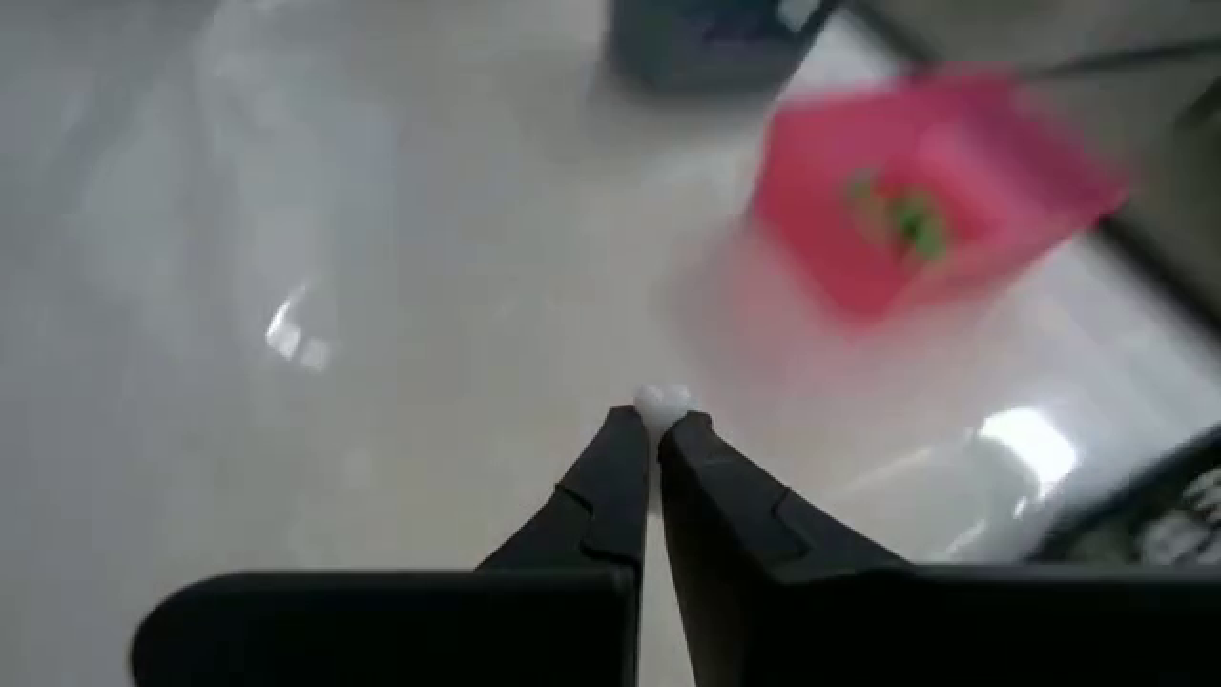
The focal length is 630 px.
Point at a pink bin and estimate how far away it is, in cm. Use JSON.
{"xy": [926, 182], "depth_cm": 42.8}
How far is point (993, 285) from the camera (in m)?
0.39
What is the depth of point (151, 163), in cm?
33.4
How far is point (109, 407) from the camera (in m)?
0.26
